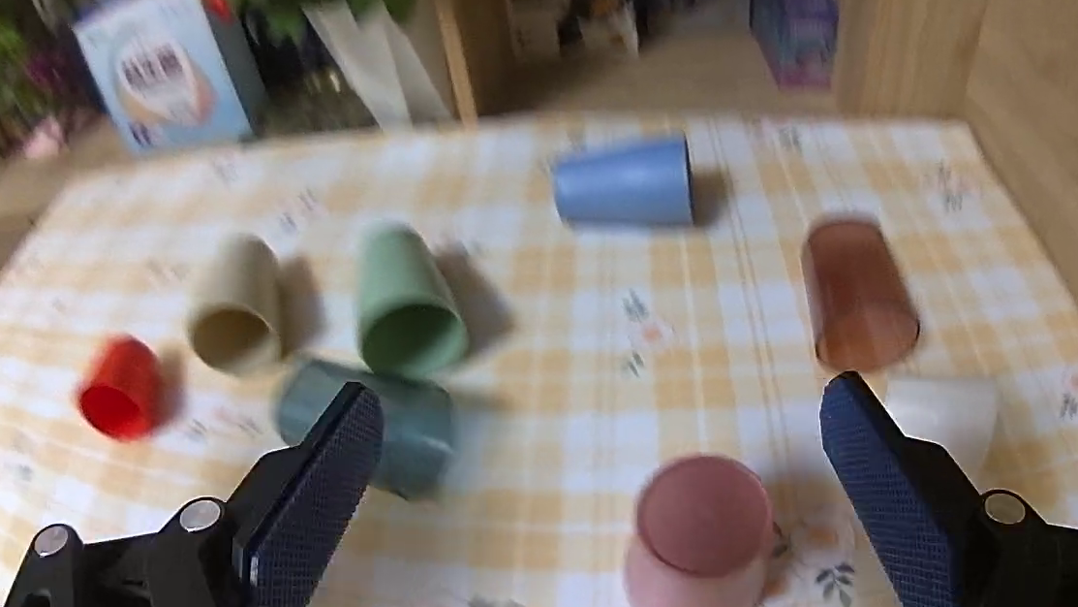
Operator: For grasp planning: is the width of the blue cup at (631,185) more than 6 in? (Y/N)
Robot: N
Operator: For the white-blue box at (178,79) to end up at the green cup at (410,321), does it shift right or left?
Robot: right
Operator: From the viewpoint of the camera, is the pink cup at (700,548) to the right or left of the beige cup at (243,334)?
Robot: right
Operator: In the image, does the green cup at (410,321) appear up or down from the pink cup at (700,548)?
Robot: up
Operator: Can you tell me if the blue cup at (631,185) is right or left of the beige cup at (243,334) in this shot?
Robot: right
